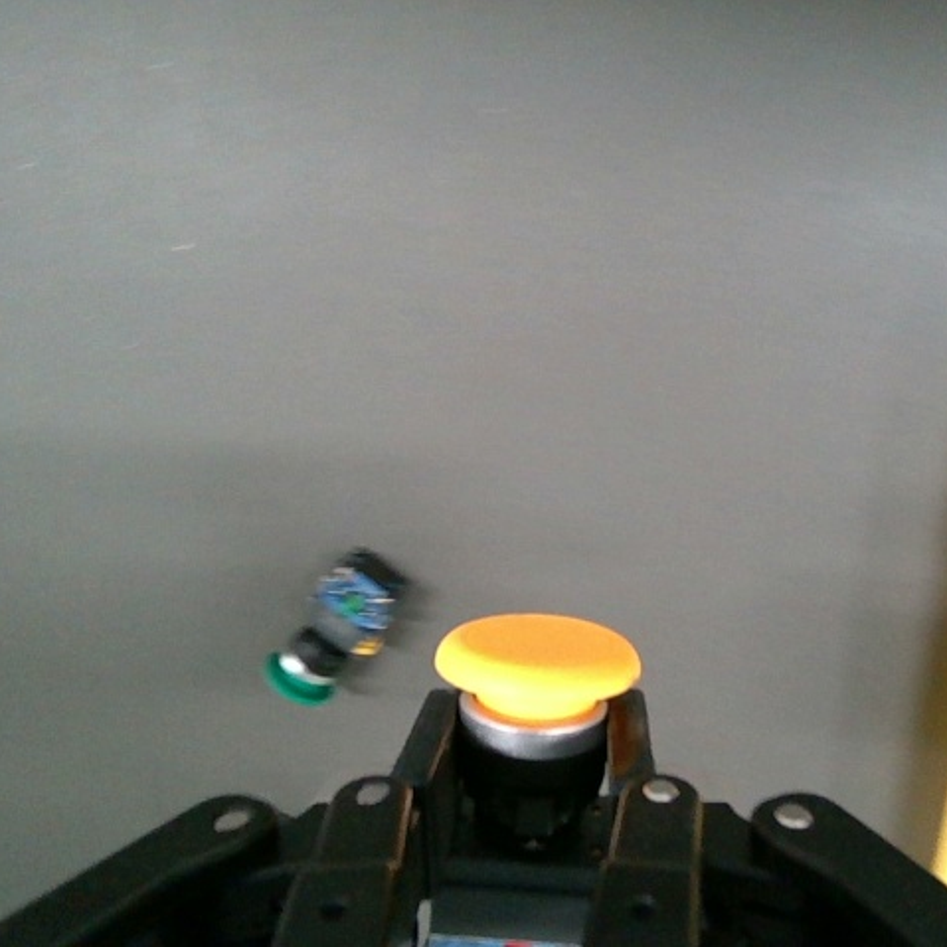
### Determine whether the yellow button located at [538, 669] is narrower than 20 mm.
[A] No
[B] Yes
[A]

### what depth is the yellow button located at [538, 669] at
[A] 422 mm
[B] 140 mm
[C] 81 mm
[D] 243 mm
[B]

